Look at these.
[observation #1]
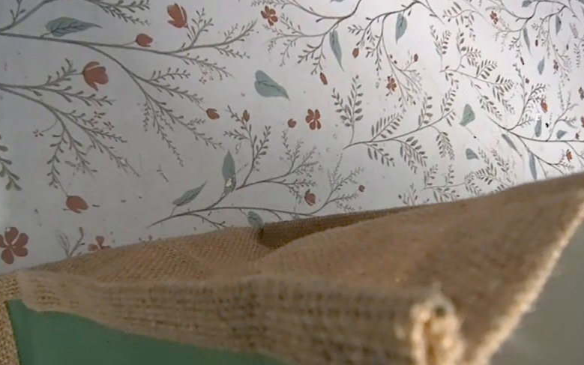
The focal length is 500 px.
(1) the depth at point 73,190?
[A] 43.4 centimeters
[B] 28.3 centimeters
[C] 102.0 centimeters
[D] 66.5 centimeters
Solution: B
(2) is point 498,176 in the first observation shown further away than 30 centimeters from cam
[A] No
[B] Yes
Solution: B
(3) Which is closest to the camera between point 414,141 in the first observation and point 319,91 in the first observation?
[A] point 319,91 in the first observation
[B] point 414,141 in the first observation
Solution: A
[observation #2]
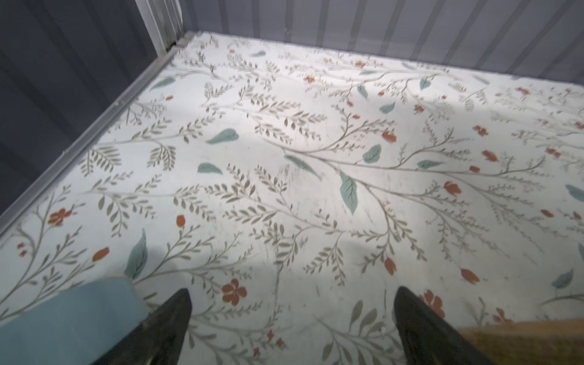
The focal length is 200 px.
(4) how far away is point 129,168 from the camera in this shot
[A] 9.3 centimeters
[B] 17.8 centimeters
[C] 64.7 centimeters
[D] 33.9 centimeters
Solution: B
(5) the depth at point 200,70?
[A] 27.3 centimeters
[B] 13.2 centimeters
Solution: A
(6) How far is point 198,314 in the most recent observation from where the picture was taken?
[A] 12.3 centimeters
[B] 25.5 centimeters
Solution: A
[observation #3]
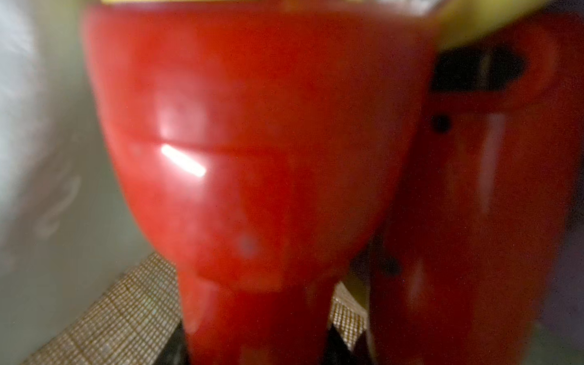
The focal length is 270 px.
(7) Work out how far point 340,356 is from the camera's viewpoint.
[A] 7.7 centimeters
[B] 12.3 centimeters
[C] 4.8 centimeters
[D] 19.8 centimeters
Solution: A
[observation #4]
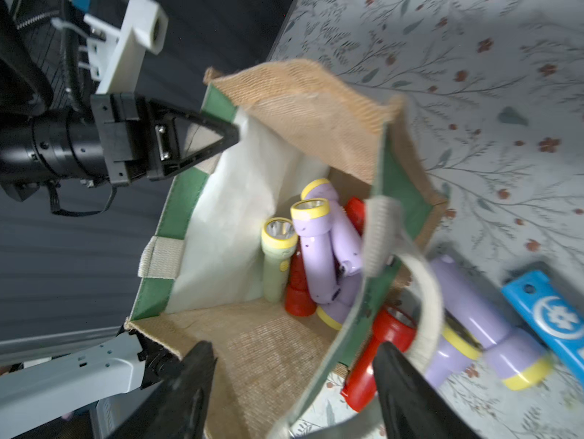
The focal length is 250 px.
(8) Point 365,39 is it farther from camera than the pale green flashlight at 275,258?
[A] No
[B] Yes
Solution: B
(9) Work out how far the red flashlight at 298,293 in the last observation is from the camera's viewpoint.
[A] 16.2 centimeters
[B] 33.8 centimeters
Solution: B
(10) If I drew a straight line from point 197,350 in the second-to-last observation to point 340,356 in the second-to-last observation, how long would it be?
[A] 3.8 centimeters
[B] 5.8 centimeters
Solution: A
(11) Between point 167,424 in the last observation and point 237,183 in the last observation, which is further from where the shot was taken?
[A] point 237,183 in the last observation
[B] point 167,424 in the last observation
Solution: A
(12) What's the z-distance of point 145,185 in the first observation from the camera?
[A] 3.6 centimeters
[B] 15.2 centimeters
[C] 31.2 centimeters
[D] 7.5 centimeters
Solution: C
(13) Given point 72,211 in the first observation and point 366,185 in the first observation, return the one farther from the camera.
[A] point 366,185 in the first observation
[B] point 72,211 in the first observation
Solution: A
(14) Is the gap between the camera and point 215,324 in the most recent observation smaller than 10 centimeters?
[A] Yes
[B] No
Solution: B
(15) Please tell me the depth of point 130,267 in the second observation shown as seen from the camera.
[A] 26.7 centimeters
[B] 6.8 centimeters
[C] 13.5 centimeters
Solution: C
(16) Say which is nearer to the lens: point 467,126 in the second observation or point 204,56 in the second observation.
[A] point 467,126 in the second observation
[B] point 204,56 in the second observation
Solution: A
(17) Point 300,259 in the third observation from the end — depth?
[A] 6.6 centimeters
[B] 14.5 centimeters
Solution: B
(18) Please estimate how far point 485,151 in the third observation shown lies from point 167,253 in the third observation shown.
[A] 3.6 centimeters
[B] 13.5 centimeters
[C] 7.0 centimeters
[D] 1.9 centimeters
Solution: C
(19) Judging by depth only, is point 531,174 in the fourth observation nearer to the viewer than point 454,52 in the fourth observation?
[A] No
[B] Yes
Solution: B
